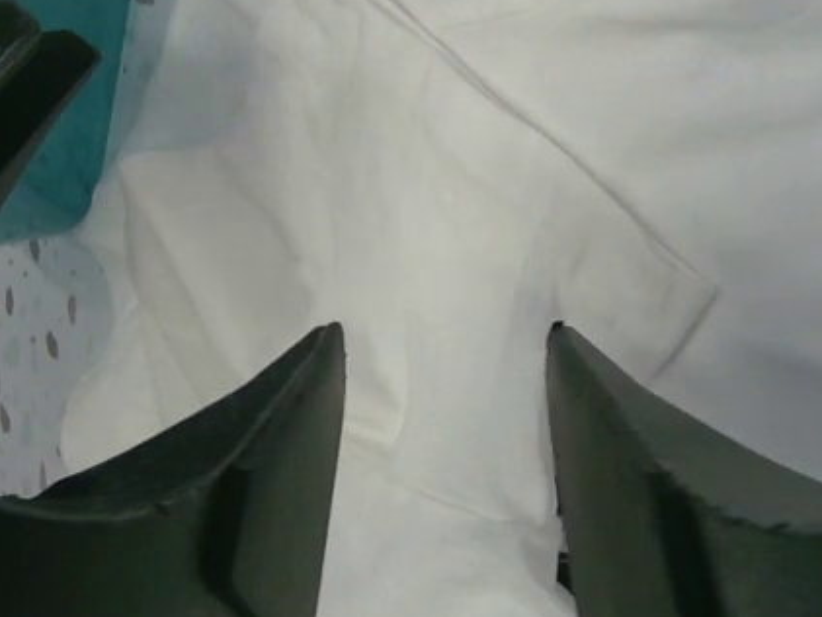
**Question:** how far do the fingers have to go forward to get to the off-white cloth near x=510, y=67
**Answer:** Estimated 9.1 cm.

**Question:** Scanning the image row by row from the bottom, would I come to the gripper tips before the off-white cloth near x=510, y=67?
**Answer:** Yes.

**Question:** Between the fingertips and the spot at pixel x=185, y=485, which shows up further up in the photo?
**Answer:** In the photo, the fingertips appear further up.

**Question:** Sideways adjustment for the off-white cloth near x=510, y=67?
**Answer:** For the off-white cloth near x=510, y=67: 1.7 cm to the right.

